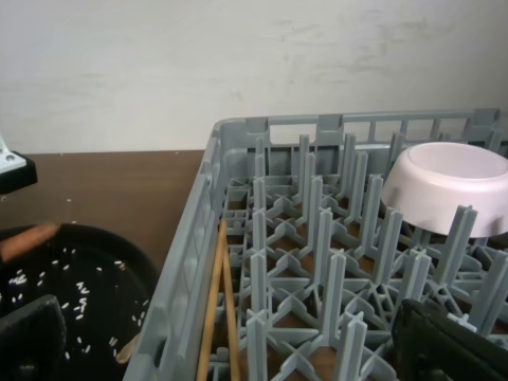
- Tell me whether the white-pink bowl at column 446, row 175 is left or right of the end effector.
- Relative to my fingers, the white-pink bowl at column 446, row 175 is on my right.
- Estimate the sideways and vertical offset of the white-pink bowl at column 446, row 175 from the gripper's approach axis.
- The alignment correction needed for the white-pink bowl at column 446, row 175 in the end effector's frame is 19.5 cm right and 4.2 cm down.
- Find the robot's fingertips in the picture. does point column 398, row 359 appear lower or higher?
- In the picture, point column 398, row 359 appears lower than the robot's fingertips.
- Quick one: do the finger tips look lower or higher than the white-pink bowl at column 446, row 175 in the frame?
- The finger tips are lower in the frame.
